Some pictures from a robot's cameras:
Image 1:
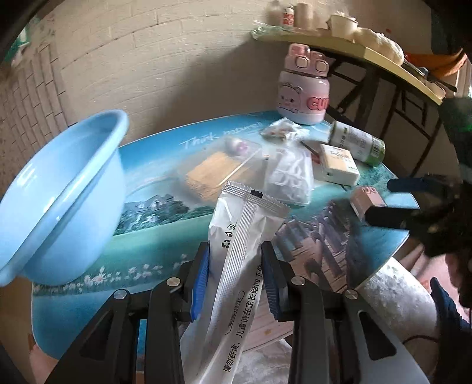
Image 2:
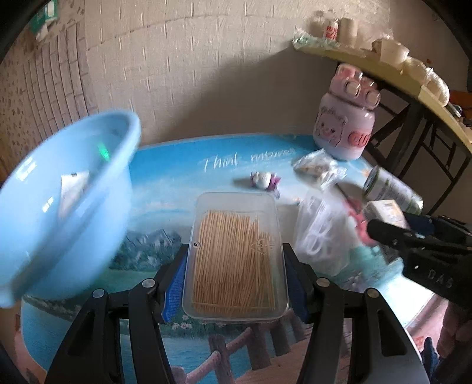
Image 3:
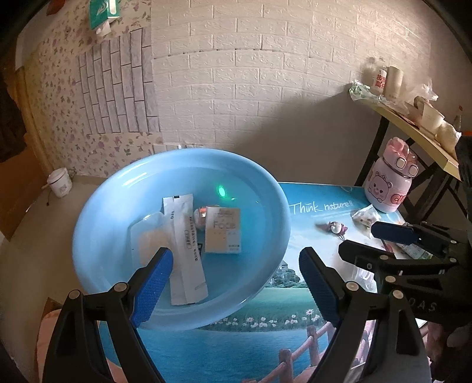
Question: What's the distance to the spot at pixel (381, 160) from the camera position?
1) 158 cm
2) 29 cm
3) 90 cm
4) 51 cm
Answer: 2

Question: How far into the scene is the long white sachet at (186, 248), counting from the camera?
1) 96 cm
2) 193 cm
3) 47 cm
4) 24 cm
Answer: 4

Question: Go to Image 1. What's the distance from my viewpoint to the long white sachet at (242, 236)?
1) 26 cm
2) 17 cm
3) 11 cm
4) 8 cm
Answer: 3

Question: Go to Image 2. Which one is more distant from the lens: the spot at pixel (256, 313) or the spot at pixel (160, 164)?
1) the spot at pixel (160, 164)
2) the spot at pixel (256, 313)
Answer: 1

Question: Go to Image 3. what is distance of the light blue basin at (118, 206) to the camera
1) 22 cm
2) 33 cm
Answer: 1

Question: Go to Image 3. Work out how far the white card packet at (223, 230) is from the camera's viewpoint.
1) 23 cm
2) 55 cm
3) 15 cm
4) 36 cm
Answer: 1

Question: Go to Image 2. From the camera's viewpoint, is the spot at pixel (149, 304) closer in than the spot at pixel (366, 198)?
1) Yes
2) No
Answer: 1

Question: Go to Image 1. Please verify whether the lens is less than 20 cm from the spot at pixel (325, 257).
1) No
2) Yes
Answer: 2

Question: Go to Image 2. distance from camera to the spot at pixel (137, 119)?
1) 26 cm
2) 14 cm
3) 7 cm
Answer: 2

